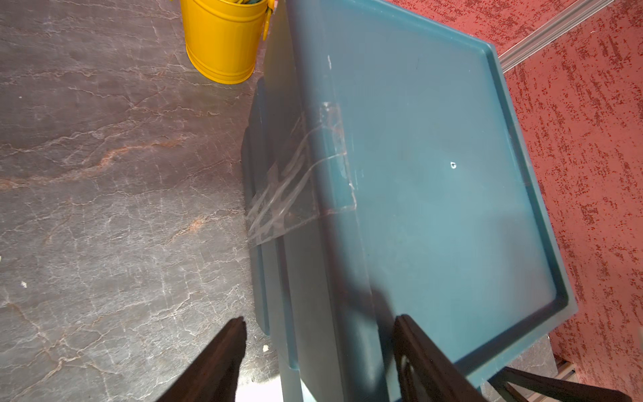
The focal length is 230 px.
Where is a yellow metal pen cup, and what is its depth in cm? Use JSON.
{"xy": [222, 25], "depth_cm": 24.3}
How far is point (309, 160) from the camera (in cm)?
10.2
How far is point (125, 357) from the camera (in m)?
0.22
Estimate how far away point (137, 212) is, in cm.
24.9
